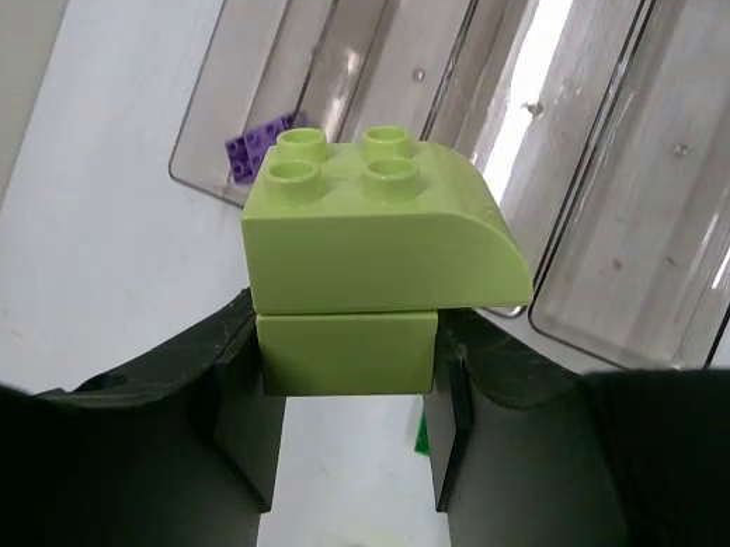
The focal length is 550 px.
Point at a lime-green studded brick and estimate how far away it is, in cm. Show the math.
Pixel: (381, 223)
Edges: (242, 224), (500, 215)
Size in the image = sqrt((500 - 242)**2 + (224 - 215)**2) = 258 px
True size ~ 4.5 cm
Distance from the camera = focal length * true size / size in the image = 550 * 4.5 / 258 = 9.6 cm
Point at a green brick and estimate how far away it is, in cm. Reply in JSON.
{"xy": [337, 354], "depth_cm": 10.4}
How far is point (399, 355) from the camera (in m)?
0.106
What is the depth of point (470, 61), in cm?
34.2
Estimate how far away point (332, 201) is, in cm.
9.5
